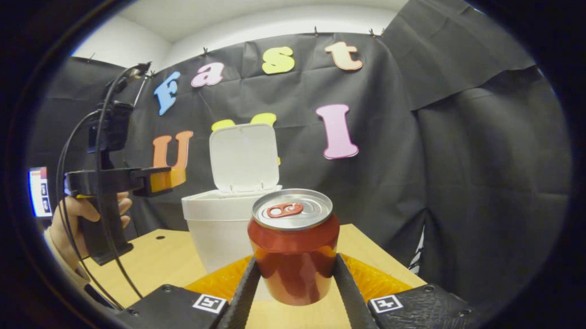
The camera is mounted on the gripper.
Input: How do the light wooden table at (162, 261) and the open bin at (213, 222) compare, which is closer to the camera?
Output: the open bin
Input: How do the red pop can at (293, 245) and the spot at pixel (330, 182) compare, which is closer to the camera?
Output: the red pop can at (293, 245)
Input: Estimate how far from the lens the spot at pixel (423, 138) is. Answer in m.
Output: around 0.706 m
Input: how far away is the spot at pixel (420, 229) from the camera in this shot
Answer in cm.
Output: around 72.6 cm
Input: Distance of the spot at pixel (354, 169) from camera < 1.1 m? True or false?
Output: true
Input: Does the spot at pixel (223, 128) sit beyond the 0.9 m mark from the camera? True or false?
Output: false
